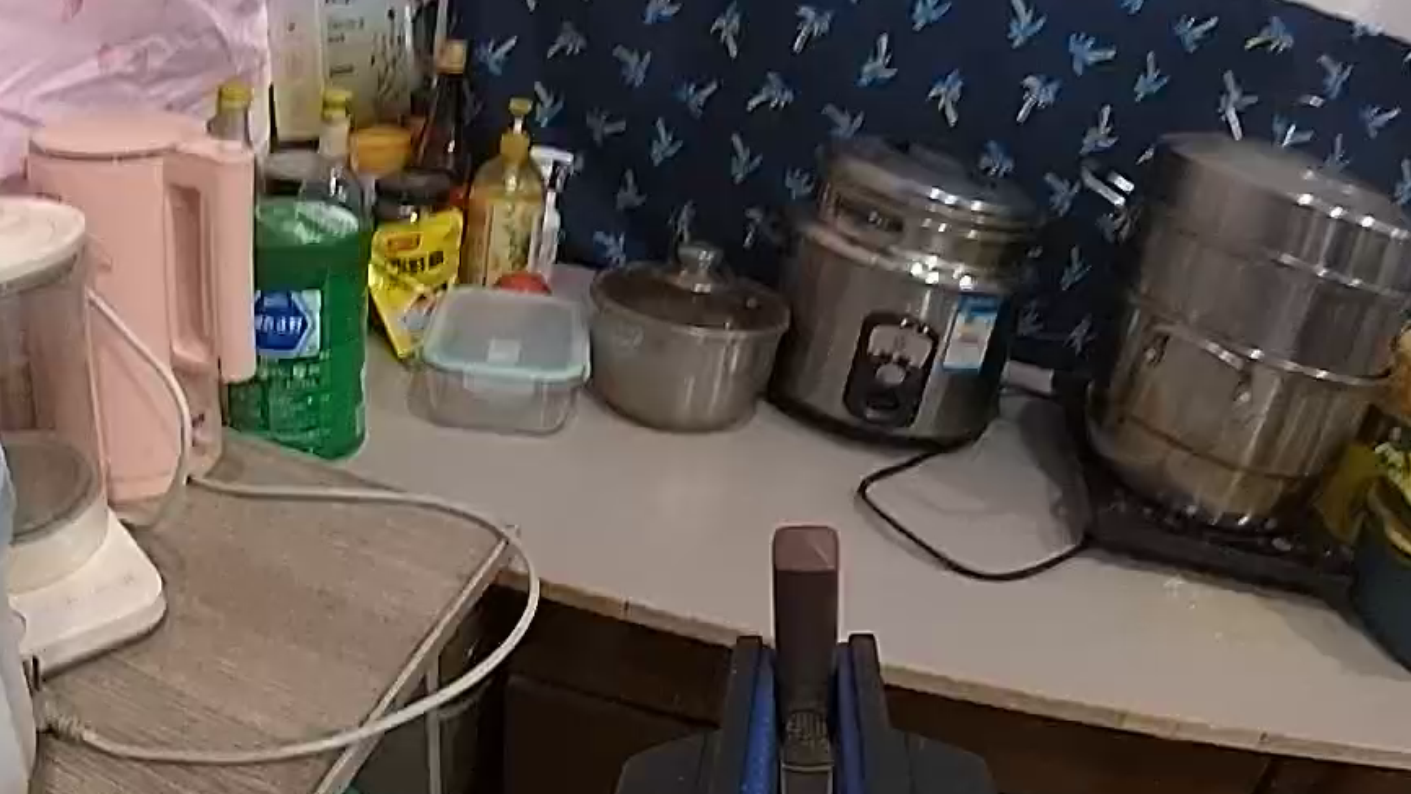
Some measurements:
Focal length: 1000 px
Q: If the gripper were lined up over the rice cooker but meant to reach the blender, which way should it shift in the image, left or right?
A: left
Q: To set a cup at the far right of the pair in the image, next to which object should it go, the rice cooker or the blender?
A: the rice cooker
